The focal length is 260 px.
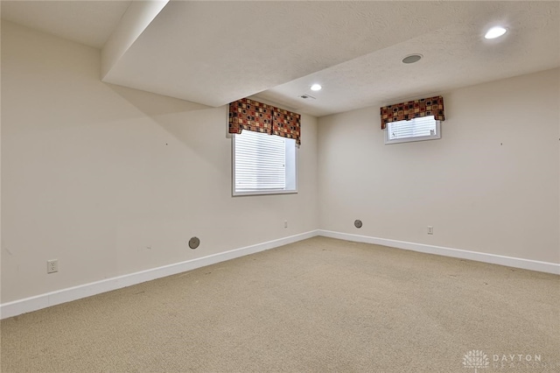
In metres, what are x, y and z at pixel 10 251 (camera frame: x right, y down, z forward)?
(-2.22, 0.54, 2.11)

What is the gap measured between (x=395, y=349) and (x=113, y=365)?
5.76 ft

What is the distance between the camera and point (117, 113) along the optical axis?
8.71ft

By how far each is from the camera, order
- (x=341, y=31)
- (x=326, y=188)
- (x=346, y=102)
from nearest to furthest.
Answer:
(x=341, y=31) → (x=346, y=102) → (x=326, y=188)

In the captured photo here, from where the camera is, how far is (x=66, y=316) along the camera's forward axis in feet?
6.86

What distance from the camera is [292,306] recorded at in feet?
7.39

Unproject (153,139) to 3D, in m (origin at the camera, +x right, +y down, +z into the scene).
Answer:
(-1.45, -0.54, 2.93)

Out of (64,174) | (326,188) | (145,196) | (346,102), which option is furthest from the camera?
(326,188)

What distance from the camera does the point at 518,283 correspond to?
2734 millimetres

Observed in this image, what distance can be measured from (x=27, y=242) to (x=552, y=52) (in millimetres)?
5279

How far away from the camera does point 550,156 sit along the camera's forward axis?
3053 millimetres

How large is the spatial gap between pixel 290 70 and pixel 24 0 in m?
2.04

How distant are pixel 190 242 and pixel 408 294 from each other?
2.52 m

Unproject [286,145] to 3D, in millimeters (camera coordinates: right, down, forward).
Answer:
(123, -763, 4809)

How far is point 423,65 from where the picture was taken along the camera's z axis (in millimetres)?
2881

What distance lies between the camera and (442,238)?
3.84 m

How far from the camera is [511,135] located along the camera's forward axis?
329 cm

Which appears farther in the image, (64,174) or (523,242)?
(523,242)

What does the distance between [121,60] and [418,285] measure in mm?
3556

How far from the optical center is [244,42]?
74.0 inches

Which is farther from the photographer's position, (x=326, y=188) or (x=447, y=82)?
(x=326, y=188)

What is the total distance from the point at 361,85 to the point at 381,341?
3002 mm

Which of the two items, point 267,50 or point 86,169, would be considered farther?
point 86,169
